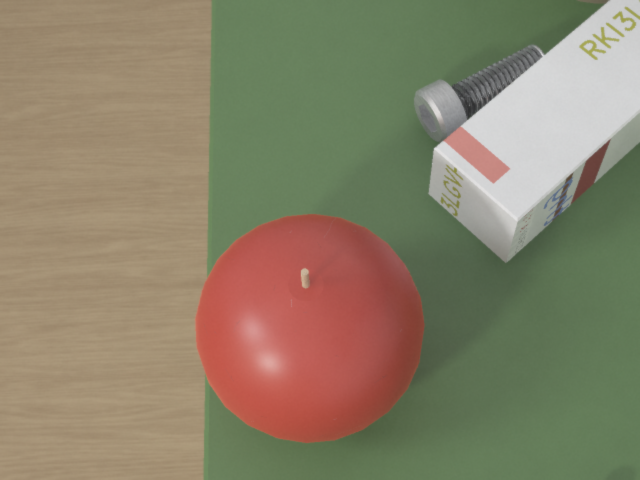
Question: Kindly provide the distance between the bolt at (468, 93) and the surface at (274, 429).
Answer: 17.1 cm

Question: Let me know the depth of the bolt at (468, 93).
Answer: 48.1 cm

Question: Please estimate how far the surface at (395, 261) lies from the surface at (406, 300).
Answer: 1.5 cm

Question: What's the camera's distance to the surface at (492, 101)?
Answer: 45.5 cm

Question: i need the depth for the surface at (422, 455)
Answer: 43.2 cm

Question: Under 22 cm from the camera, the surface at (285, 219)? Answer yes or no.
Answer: no

